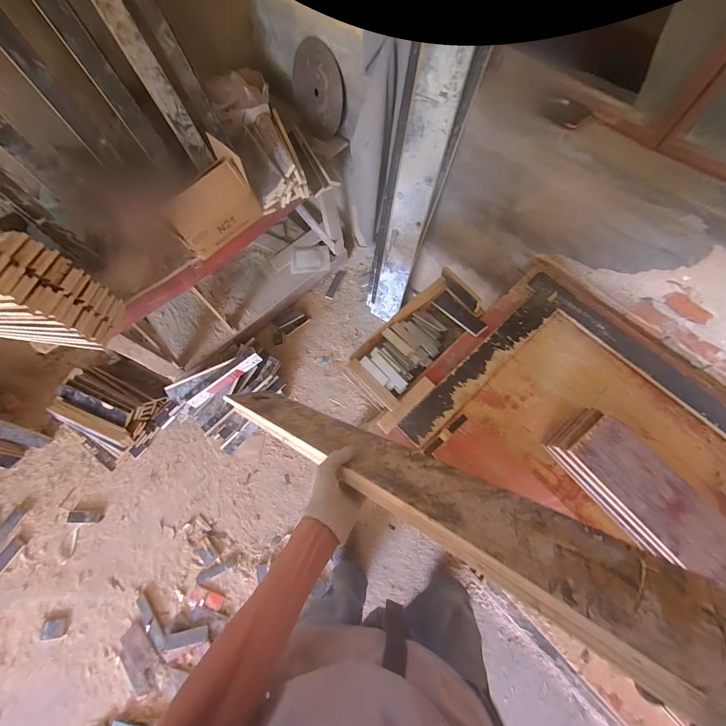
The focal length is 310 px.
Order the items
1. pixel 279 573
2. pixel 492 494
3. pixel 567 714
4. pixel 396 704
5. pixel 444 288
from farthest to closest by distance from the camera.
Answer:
pixel 567 714, pixel 444 288, pixel 492 494, pixel 279 573, pixel 396 704

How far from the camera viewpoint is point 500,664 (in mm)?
1161

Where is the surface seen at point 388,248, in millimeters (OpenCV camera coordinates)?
(106, -474, 1260)

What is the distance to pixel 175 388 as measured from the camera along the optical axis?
4.558ft

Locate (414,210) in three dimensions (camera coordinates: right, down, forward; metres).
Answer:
(0.181, -0.531, 1.062)

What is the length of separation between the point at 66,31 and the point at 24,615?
77.33 inches

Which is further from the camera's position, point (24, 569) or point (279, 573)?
point (24, 569)

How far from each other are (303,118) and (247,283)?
83.0 cm

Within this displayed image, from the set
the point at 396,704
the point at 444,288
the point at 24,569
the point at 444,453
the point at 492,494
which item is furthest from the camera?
the point at 24,569

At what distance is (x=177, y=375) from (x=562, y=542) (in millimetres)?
1585

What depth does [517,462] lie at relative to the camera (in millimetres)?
788

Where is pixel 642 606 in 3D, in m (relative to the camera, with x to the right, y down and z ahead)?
(0.241, 0.210, 0.263)

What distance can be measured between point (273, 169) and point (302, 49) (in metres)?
0.44

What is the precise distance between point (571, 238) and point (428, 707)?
102.4 centimetres

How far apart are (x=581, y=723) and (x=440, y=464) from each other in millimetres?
1447

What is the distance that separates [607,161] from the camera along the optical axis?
27.22 inches

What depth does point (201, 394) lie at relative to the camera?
1.39 meters

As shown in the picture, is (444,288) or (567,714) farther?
(567,714)

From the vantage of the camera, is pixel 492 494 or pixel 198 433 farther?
pixel 198 433

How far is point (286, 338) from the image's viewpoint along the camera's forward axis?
66.61 inches

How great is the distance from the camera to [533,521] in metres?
0.37

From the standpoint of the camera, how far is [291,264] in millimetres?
1650

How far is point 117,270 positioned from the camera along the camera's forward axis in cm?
105.9
